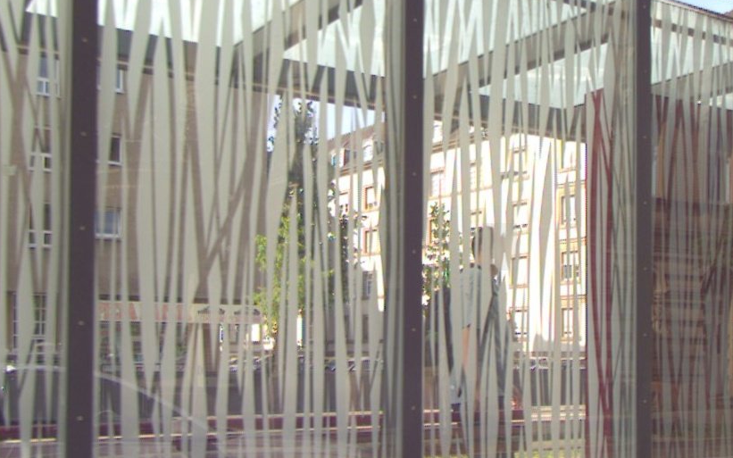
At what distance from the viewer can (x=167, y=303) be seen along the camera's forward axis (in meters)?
2.79

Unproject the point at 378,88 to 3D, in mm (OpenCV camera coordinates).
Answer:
(40, -484, 3282)

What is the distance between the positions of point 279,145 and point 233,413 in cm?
90

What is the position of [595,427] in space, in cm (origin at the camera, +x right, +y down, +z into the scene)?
(101, 85, 388)

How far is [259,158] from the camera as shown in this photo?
9.88 feet

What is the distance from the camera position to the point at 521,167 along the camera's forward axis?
11.9 feet

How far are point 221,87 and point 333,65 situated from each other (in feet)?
1.35

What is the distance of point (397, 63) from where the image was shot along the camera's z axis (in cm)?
328

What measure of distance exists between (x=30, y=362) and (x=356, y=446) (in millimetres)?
1237

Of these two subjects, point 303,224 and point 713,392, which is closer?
point 303,224

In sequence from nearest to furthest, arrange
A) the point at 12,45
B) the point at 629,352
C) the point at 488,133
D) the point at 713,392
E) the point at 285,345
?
the point at 12,45 < the point at 285,345 < the point at 488,133 < the point at 629,352 < the point at 713,392

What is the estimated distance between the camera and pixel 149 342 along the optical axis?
2.71 meters

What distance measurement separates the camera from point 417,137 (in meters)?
3.32

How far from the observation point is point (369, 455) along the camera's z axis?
3.15 meters

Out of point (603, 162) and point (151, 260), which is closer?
point (151, 260)

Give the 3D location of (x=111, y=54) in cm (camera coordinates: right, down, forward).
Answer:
(-78, -51, 273)

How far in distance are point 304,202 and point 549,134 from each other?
118 centimetres

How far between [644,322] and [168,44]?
2.38 metres

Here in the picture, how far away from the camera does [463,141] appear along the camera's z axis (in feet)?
11.4

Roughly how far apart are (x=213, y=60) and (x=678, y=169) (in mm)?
2415

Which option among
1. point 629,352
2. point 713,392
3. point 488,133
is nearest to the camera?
point 488,133

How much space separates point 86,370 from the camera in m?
2.57

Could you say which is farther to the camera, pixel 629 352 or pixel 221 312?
pixel 629 352
